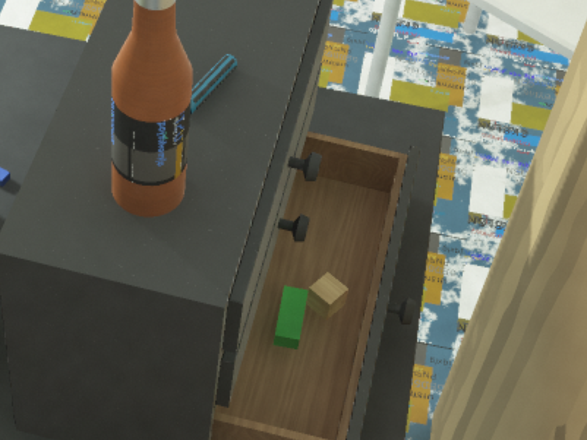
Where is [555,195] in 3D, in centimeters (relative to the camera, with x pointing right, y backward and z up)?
(28.4, -142.8, 2.7)

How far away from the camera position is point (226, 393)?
1.158 meters

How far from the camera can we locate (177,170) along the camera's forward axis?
1.041 meters

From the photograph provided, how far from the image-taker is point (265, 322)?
52.95 inches

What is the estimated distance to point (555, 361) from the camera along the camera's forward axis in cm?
125.4

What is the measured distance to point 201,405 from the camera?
45.10 inches

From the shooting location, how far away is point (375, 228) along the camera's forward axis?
1436 mm

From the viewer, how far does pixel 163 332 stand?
1069mm

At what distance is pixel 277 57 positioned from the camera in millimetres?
1198

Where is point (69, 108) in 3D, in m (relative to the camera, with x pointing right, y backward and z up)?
(-0.193, -1.132, 0.096)

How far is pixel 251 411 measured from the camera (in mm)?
1279
